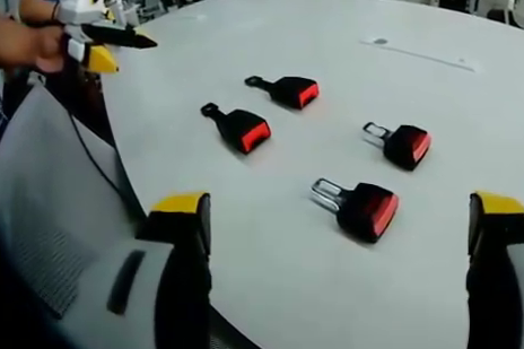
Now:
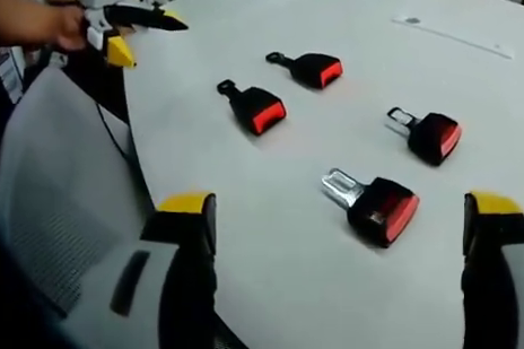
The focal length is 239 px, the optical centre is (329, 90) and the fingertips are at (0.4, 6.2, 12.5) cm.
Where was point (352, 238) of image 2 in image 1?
[341, 238]
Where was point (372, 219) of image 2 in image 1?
[359, 218]
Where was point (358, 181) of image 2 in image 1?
[343, 187]
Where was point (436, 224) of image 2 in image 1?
[416, 220]
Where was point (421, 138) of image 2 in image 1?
[395, 147]
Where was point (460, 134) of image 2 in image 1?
[430, 142]
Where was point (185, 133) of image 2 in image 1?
[174, 155]
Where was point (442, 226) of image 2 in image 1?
[421, 221]
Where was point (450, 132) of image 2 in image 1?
[420, 140]
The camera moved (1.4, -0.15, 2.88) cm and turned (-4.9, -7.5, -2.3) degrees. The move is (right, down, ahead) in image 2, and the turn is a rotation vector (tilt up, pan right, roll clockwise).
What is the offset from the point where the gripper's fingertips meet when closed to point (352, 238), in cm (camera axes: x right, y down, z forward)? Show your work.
In image 1: (341, 238)
Lens distortion: large, but it has little effect on this depth
With the camera's turn undone = (341, 238) rotated by (4.9, 7.5, 2.3) degrees = (366, 214)
Parallax in y = 214 - 238 = -24 px
Pixels from centre = 214 - 90 = 124 px
Depth = (focal length · move down - pixels from centre · move ahead) / parallax = (239 · (-0.15) - 124 · 2.88) / (-24) = (-35.85 - 357.12) / (-24) = -392.97 / (-24) = 16.4 cm
Right of the camera ≈ 1.9 cm
Down from the camera ≈ 11.9 cm
From the fingertips = (right, down, depth) - fingertips = (1.9, 11.9, 16.4) - (0.4, 6.2, 12.5) = (1.5, 5.7, 3.9) cm
Between the fingers? no
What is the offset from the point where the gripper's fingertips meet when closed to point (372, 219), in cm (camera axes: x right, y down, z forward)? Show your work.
In image 1: (359, 218)
Lens distortion: large, but it has little effect on this depth
With the camera's turn undone = (359, 218) rotated by (4.9, 7.5, 2.3) degrees = (385, 197)
Parallax in y = 197 - 219 = -22 px
Pixels from centre = 197 - 90 = 107 px
Depth = (focal length · move down - pixels from centre · move ahead) / parallax = (239 · (-0.15) - 107 · 2.88) / (-22) = (-35.85 - 308.16) / (-22) = -344.01 / (-22) = 15.6 cm
Right of the camera ≈ 3.2 cm
Down from the camera ≈ 9.6 cm
From the fingertips = (right, down, depth) - fingertips = (3.2, 9.6, 15.6) - (0.4, 6.2, 12.5) = (2.8, 3.4, 3.1) cm
Between the fingers? no
